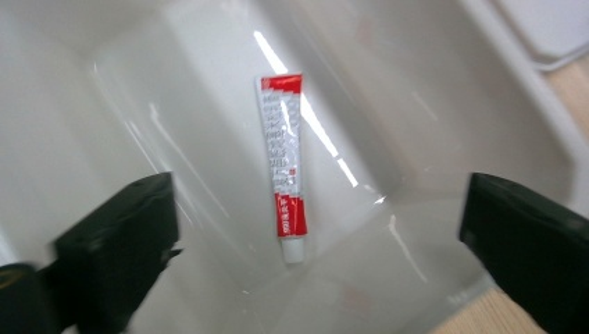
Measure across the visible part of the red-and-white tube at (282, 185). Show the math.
Actual size ≈ 12.9 cm
Edge pixels: (279, 77), (284, 257)
Size in the image = sqrt((284 - 279)^2 + (257 - 77)^2) = 180 px
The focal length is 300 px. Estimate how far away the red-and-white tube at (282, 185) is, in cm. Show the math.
Distance = focal length * actual size / size in the image = 300 * 12.9 / 180 = 21.5 cm
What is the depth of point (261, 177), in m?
0.22
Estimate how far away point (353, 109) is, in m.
0.22
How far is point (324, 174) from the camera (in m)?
0.22
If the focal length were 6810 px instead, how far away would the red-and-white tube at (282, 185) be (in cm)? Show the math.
Distance = focal length * actual size / size in the image = 6810 * 12.9 / 180 = 488.1 cm
